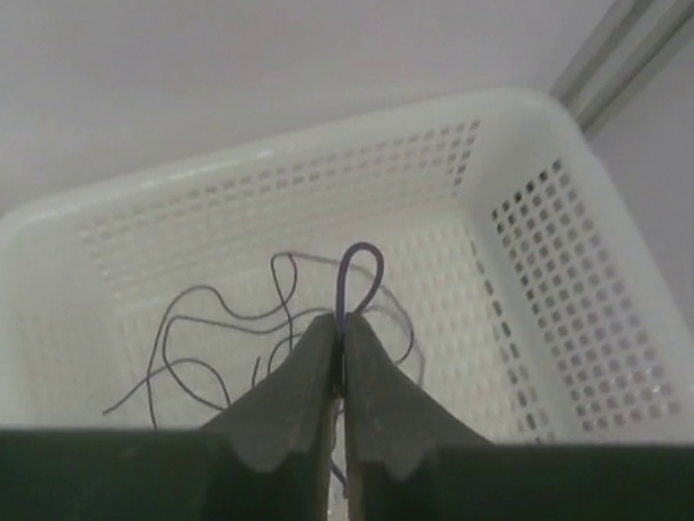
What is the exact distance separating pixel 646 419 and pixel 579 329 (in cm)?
7.2

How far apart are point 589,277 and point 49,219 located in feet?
1.080

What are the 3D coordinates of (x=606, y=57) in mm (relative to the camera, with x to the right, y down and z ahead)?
(163, -127, 385)

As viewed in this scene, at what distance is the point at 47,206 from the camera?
0.333 metres

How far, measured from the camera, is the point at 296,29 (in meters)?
0.318

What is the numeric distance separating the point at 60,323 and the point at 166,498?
35.1 centimetres

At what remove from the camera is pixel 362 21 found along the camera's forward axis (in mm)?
323

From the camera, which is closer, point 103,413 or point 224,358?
point 103,413

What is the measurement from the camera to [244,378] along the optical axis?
1.344ft

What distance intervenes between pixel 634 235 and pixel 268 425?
339mm

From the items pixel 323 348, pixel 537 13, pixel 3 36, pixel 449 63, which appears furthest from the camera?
pixel 449 63

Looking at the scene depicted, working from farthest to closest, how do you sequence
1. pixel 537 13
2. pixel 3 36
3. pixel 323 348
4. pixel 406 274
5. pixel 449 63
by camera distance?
pixel 406 274 → pixel 449 63 → pixel 537 13 → pixel 3 36 → pixel 323 348

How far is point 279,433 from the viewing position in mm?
80

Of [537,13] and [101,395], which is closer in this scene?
[537,13]

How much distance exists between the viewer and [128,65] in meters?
0.317

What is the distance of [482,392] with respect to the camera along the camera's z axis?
1.445 ft

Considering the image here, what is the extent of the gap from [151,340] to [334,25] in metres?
0.232

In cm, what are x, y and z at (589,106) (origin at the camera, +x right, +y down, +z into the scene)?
(16.4, -10.4, 41.5)

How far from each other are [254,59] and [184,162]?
7.2 centimetres

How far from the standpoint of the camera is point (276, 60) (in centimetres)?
33.8

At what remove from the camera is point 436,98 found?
0.413 m

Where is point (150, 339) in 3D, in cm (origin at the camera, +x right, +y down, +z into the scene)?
(-13.0, 5.2, 40.9)

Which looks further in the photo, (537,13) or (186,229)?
(186,229)
